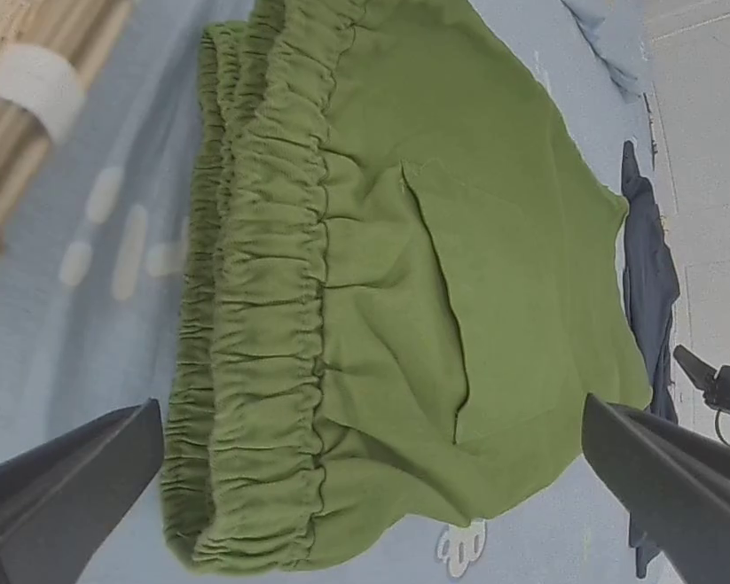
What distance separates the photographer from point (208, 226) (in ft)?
0.419

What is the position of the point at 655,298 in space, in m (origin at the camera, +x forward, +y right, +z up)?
(0.774, 0.533, -0.032)

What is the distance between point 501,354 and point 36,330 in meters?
0.166

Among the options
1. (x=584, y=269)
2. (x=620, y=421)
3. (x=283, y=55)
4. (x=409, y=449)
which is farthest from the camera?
(x=584, y=269)

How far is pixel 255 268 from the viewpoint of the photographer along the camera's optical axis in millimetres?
113

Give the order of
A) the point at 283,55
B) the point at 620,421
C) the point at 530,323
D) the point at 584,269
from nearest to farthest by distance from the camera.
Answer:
the point at 620,421
the point at 283,55
the point at 530,323
the point at 584,269

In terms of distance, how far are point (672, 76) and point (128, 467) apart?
1.405 meters

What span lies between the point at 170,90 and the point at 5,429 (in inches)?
4.17

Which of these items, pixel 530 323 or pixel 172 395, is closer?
pixel 172 395

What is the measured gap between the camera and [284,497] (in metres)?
0.114

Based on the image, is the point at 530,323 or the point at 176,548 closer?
the point at 176,548

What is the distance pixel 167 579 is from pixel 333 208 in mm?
123

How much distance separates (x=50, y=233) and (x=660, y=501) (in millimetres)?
144

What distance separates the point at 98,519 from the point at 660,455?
0.322 ft

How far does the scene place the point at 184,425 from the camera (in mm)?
117

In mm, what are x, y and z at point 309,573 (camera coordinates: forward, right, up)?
(168, -21, -109)

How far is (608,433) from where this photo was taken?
91mm

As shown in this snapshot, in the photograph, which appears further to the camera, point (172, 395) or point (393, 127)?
point (393, 127)

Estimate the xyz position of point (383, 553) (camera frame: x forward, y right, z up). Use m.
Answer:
(0.200, 0.008, -0.118)

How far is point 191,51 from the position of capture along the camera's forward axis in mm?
132

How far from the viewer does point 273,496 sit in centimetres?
11.2

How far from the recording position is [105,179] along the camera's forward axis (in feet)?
0.377

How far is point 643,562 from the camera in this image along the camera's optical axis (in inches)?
23.68
